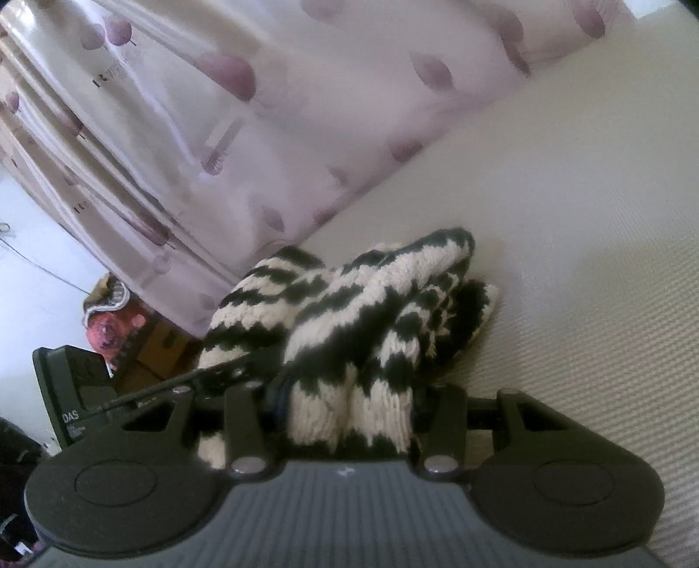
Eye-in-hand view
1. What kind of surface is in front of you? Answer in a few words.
A pale, flat, finely textured surface
2. What distance separates the point at (408, 136) from the camera?
Looking through the camera, the point at (408, 136) is about 523 millimeters away.
3. How far does the spot at (590, 219) lie from the point of view of this shot?
From where the picture was taken, the spot at (590, 219) is about 151 millimeters away.
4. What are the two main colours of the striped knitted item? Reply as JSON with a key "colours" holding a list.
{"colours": ["black", "cream"]}
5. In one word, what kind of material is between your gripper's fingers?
Fabric
